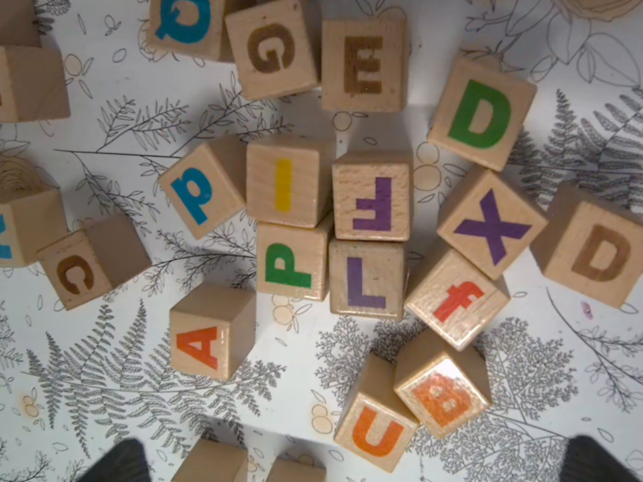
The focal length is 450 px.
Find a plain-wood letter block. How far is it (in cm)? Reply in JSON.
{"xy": [595, 246], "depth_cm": 15.9}
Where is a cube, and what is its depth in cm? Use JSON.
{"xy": [211, 318], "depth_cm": 19.7}
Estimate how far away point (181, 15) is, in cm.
16.7
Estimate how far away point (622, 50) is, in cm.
16.9
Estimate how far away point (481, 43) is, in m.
0.178
